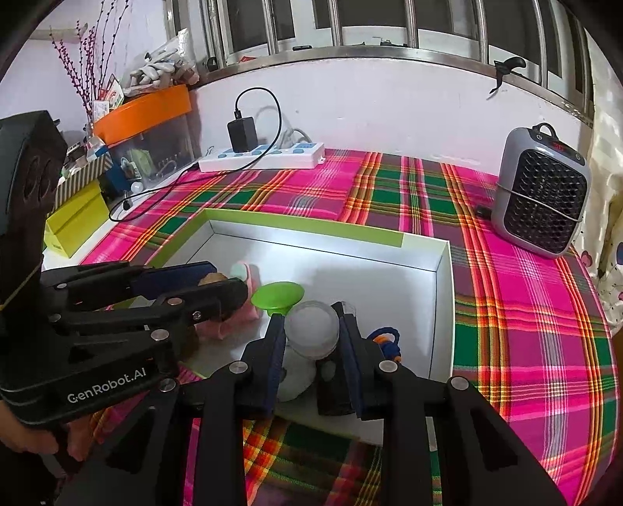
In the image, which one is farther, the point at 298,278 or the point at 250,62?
the point at 250,62

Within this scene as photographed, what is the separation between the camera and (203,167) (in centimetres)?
44.4

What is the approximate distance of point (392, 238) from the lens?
0.181 m

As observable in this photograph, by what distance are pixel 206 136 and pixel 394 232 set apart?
0.577 meters

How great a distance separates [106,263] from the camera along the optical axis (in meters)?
0.121

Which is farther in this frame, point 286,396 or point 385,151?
point 385,151

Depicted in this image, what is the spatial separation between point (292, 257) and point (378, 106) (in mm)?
352

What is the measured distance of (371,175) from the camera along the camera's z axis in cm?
35.0

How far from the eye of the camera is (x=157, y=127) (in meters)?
0.406

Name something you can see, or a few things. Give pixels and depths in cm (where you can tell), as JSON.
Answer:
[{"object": "orange-and-blue cord", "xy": [386, 343]}, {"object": "green funnel", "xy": [277, 298], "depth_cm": 14.4}, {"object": "grey heater", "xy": [542, 194]}, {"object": "small frosted jar", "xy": [312, 329], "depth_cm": 10.9}]

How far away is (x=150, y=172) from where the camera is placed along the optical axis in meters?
0.442

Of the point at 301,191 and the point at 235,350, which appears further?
the point at 301,191

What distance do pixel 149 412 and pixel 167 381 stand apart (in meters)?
0.016

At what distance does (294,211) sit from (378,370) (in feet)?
0.761

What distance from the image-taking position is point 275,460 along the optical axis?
0.096 m

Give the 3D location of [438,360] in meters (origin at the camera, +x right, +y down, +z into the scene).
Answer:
(0.077, 0.064, 0.120)

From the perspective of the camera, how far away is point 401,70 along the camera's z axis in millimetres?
314

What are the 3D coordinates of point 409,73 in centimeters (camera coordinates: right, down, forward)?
(17.5, -32.3, 31.4)
